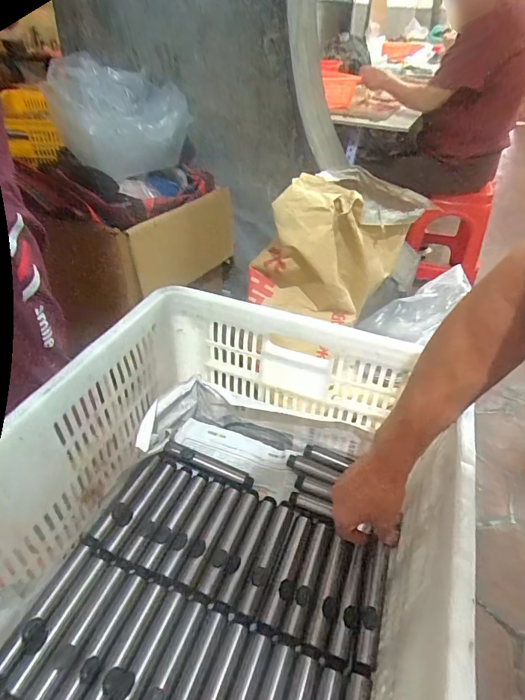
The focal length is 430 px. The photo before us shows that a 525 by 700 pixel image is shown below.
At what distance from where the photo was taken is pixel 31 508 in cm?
44.0

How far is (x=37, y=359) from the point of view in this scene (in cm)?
60.2

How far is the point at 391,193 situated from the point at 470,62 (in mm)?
613

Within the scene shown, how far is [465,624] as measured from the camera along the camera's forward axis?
28.3 centimetres

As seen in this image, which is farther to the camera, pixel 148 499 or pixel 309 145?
pixel 309 145

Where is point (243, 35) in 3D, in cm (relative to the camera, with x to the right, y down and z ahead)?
(-4.1, -67.0, 90.6)

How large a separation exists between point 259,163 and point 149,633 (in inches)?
46.31

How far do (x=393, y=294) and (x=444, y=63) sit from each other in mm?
702

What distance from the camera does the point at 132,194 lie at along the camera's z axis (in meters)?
1.089

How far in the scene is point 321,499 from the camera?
0.608 metres

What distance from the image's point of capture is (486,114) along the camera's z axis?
1338 mm

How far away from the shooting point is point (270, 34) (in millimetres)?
890

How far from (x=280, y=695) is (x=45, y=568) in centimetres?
28.8

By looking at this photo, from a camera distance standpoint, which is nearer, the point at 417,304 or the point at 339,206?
the point at 339,206

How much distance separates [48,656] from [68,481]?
0.172m

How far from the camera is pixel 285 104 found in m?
1.128

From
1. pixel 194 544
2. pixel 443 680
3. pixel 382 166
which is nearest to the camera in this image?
pixel 443 680

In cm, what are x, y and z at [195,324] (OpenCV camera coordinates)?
(-9.8, -3.7, 62.2)

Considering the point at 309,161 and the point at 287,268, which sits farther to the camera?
the point at 309,161

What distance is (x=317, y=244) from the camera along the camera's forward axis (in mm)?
1004

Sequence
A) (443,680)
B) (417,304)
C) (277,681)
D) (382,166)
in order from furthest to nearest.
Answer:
(382,166) > (417,304) > (277,681) > (443,680)

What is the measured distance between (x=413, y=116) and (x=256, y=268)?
2.559ft

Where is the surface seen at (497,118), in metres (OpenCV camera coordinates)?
(0.750, -0.738, 1.355)
